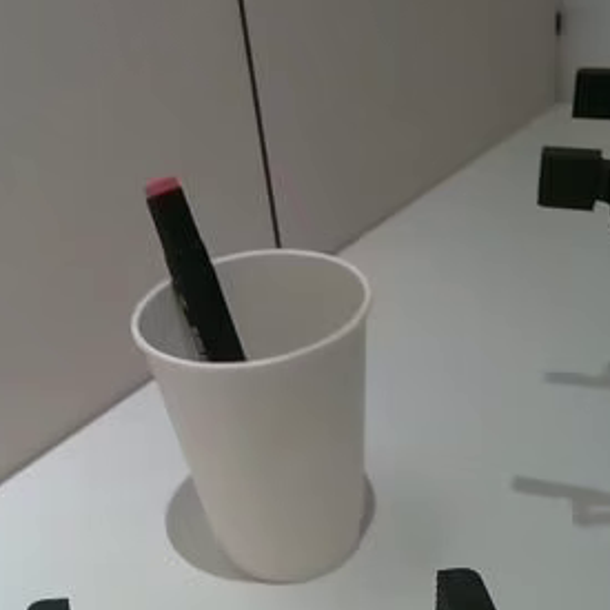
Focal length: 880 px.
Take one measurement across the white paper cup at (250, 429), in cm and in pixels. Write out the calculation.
Actual size ≈ 13.0 cm
Edge pixels: (250, 251), (250, 573)
Apparent size = 573 - 251 = 322 px
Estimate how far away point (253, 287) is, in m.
0.360
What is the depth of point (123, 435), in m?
0.459
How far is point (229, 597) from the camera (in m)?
0.354
